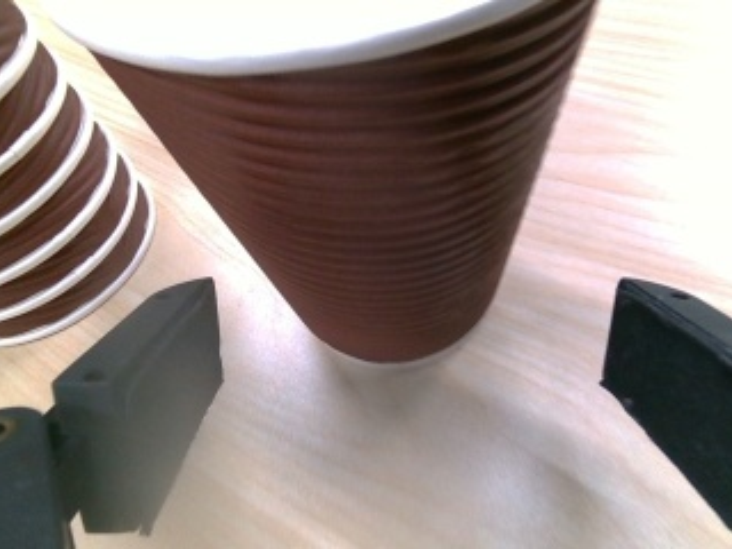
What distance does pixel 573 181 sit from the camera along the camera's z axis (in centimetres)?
17.9

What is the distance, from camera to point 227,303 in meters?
0.17

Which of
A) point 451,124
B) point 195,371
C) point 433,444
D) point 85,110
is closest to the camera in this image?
point 451,124

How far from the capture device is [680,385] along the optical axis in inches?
3.13

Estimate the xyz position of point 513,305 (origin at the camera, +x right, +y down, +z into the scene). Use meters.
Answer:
(0.046, 0.010, 0.153)

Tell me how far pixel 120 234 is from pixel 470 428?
13.3cm

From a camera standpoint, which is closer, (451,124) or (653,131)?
(451,124)

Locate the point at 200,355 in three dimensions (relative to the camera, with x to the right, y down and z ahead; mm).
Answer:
(-30, 15, 90)

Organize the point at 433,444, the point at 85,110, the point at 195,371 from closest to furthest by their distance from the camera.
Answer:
the point at 195,371 < the point at 433,444 < the point at 85,110

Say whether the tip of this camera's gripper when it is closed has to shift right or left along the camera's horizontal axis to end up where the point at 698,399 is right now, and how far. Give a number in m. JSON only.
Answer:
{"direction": "right", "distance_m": 0.042}

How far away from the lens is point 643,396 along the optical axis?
3.52 inches

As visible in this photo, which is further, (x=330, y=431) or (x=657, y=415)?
(x=330, y=431)

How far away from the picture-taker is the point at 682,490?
11.9 centimetres

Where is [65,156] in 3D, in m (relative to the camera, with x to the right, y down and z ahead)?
(-0.091, -0.036, 0.150)

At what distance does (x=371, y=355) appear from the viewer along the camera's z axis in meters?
0.14

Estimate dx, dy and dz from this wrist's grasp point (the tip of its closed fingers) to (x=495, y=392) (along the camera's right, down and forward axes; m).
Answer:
(0.027, 0.026, 0.026)

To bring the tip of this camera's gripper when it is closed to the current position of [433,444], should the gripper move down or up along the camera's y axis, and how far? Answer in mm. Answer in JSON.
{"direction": "down", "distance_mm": 39}

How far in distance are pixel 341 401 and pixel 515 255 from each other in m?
0.07

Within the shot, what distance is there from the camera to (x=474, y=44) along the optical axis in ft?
0.19

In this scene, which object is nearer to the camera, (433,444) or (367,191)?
(367,191)

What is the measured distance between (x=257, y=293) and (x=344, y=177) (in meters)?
0.10

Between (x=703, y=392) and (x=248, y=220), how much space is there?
0.264ft

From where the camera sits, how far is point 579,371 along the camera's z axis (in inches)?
5.46

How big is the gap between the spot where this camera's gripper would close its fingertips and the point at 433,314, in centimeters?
1.1

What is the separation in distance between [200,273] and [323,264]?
9.6 centimetres

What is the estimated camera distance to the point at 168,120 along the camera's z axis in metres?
0.07

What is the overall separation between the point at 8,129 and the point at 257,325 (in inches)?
3.45
